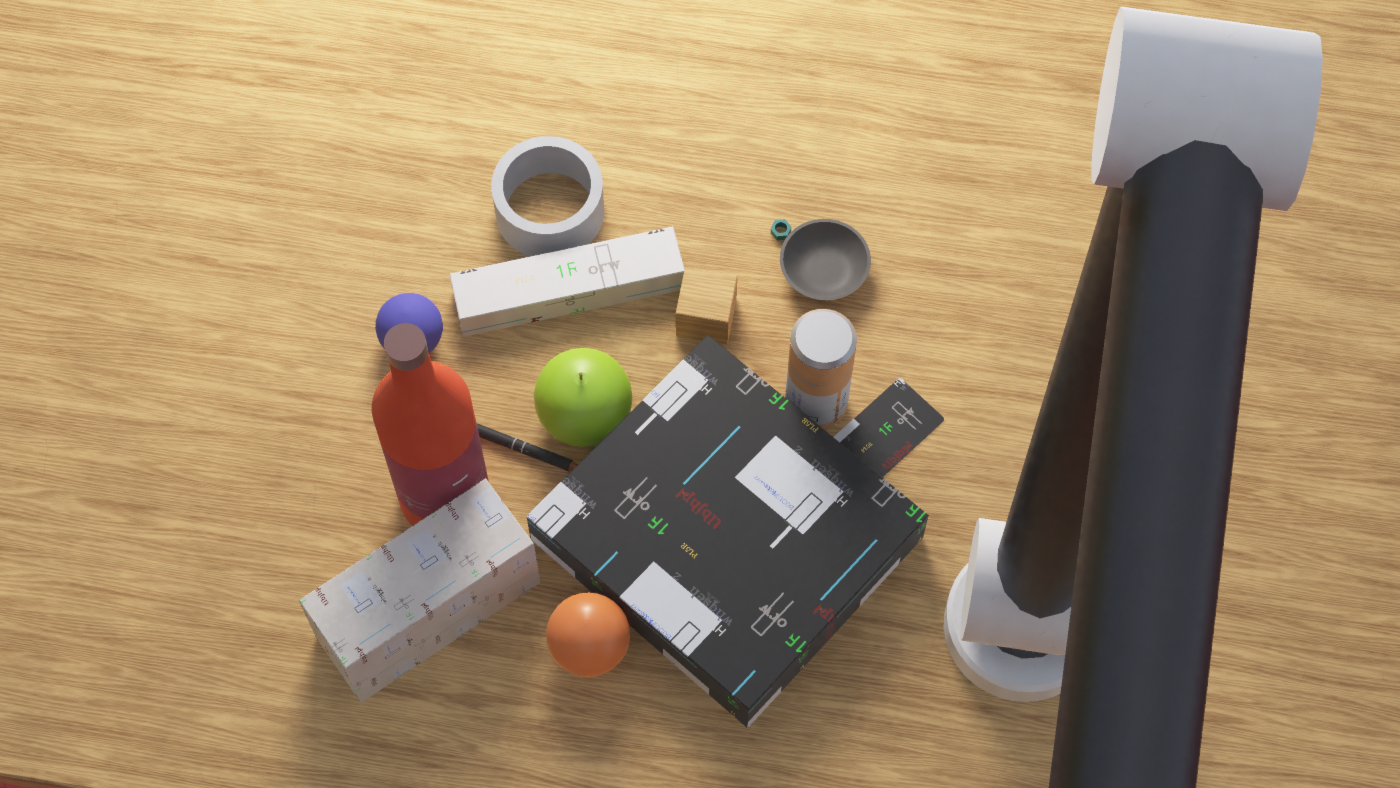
Say the depth of the bowl @ x=825, y=259. In m, please. Answer in a sentence.
From the lens, the bowl @ x=825, y=259 is about 2.07 m away.
How much distance separates the camera from the card @ x=890, y=427? In m, please. Answer in a sentence.
The camera is separated from the card @ x=890, y=427 by 2.01 m.
What's the 3D distance the bowl @ x=825, y=259 to the nut @ x=780, y=224? In m, please. Answer in a sentence.
A string stretched from the bowl @ x=825, y=259 to the nut @ x=780, y=224 would measure 0.05 m.
At what distance from the camera does pixel x=118, y=276 appear? In m, please. Answer in a sentence.
The distance between the lens and pixel x=118, y=276 is 2.06 m.
From this vantage point, how far off is the nut @ x=780, y=224? In m, please. Answer in a sentence.
From the lens, the nut @ x=780, y=224 is about 2.08 m away.
Estimate how far from the lens pixel x=405, y=509 is. In m, please. Answer in a sentence.
The z-distance from the camera to pixel x=405, y=509 is 1.94 m.
In terms of distance to the camera, which is greater: pixel x=1160, y=407 or pixel x=689, y=334? Answer in a sentence.
Of pixel x=1160, y=407 and pixel x=689, y=334, the one sitting further away is pixel x=689, y=334.
How far away from the viewer does pixel x=785, y=226 sit? In m, please. Answer in a sentence.
Pixel x=785, y=226 lies at roughly 2.08 m from the camera.
